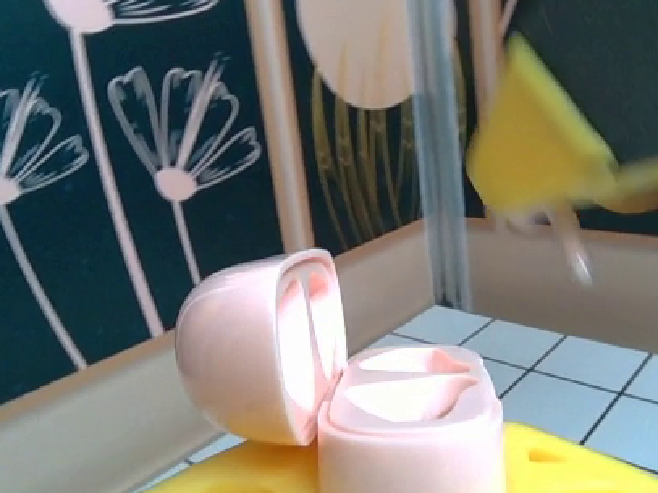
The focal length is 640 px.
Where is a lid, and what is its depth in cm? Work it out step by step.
Position in the image: (259, 330)
Edge pixels: (250, 263), (273, 441)
Size in the image = √((273 − 250)² + (441 − 263)²) = 179 px
Physical size ≈ 2.0 cm
Depth = focal length × physical size ÷ size in the image = 640 × 2.0 ÷ 179 = 7.2 cm
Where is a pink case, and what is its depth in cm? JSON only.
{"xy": [406, 421], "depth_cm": 6.4}
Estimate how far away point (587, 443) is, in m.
0.56
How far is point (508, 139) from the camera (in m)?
0.14
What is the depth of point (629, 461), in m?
0.53
